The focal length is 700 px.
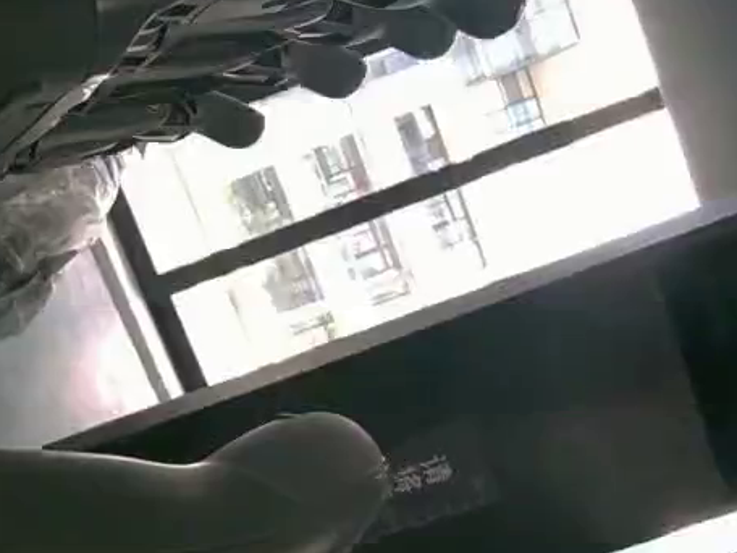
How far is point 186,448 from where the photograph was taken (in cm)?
33.8

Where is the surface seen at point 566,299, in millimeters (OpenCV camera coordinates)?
(89, 10, 321)

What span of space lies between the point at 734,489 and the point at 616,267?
0.123 m

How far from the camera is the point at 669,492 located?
0.338 meters

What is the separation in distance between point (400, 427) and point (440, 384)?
2.9 cm

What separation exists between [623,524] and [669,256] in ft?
0.430

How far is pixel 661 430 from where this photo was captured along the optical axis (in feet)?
1.091

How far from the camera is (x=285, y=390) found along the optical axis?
1.082 ft

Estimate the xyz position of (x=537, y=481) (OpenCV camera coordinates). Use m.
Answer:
(0.080, 0.097, 0.337)

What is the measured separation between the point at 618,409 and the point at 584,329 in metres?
0.043

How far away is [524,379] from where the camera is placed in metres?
0.328

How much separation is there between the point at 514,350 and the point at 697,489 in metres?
0.111

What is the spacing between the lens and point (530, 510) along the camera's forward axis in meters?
0.340

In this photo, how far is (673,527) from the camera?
0.342 metres

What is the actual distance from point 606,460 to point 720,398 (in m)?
0.058

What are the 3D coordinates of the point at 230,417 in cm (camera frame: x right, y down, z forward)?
(-6.8, 6.8, 33.3)

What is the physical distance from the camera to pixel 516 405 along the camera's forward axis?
33.0cm

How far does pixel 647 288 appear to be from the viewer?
0.319 meters
